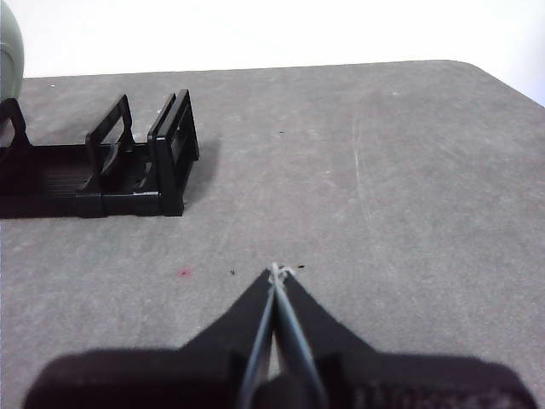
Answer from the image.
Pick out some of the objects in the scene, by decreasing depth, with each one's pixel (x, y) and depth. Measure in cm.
black plastic rack: [111, 173], 37.6 cm
pale green rounded object: [12, 50], 35.4 cm

